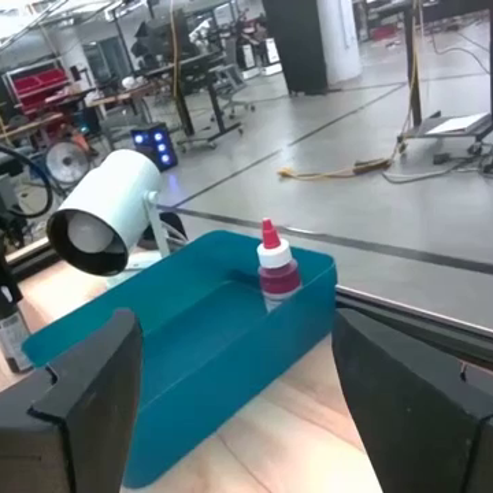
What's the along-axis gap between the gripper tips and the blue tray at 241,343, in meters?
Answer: 0.193
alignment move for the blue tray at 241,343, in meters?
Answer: right by 0.023, then down by 0.128
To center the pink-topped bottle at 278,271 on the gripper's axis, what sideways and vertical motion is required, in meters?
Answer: right by 0.059, then down by 0.095
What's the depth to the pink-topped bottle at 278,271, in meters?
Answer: 0.377
